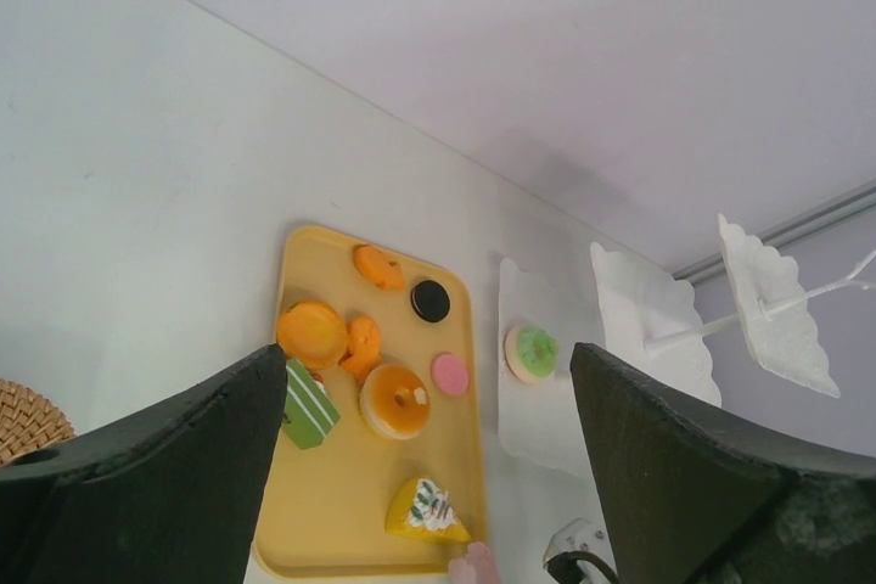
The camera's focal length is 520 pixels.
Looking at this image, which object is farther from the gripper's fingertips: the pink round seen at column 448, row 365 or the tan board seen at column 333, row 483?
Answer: pink round
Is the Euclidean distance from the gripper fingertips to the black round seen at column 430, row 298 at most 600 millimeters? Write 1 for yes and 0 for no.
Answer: 1
